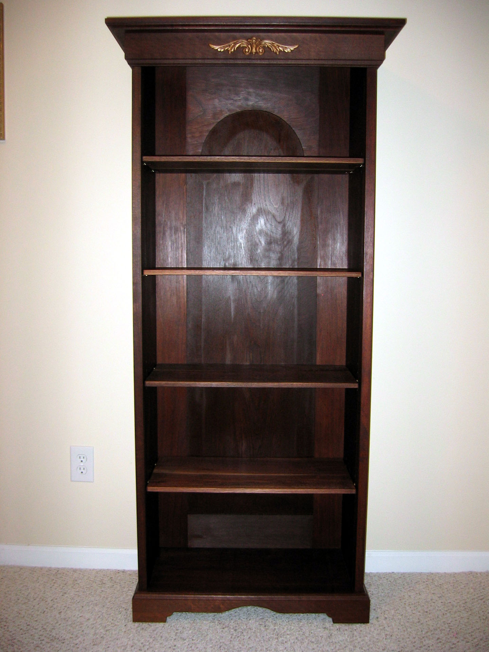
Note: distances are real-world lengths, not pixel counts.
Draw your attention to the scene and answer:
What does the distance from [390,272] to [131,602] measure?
1.32 meters

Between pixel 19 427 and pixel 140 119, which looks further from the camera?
pixel 19 427

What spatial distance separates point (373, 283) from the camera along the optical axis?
135cm

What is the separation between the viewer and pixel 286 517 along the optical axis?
1.59 m

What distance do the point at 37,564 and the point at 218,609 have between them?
0.72m

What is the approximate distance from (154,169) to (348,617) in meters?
1.47

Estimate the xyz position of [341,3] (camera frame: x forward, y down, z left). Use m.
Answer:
(1.49, -1.03, -0.31)

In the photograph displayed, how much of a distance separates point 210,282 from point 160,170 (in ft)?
1.25

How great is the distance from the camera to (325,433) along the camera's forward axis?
5.14 ft

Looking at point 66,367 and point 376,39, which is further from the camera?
point 66,367

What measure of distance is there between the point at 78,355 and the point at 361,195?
3.44 ft

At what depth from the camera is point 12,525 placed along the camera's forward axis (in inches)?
65.4

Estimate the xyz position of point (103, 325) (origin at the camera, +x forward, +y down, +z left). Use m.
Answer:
(1.59, 0.00, 0.48)

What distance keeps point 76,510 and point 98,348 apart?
0.58 meters

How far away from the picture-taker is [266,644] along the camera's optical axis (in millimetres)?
1306

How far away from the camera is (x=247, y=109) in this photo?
4.89ft

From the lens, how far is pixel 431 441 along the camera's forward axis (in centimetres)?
162

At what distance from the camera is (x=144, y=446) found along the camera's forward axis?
52.7 inches

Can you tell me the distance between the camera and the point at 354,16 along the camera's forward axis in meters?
1.43

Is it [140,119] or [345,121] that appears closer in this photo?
[140,119]

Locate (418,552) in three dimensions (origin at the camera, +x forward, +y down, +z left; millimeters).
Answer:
(1646, 798, -614)
